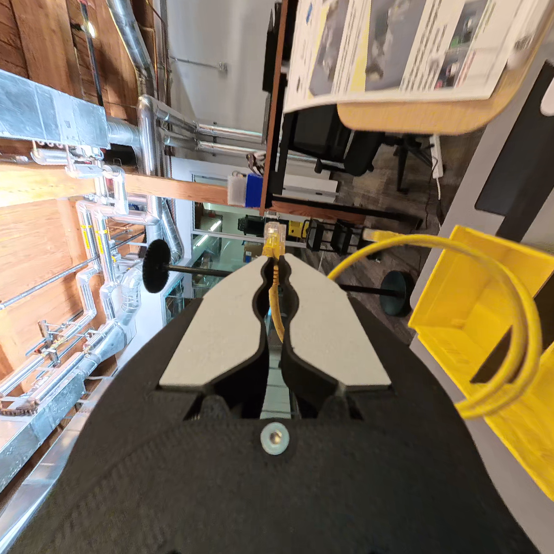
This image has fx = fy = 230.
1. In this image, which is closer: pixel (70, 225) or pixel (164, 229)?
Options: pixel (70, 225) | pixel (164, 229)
pixel (70, 225)
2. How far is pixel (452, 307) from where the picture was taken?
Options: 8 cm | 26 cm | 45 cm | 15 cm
45 cm
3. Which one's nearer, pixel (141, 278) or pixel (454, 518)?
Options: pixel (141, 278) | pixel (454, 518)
pixel (454, 518)
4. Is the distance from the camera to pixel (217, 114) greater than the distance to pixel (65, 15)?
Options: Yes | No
Yes
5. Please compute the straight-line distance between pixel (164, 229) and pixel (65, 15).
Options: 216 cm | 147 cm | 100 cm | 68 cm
216 cm
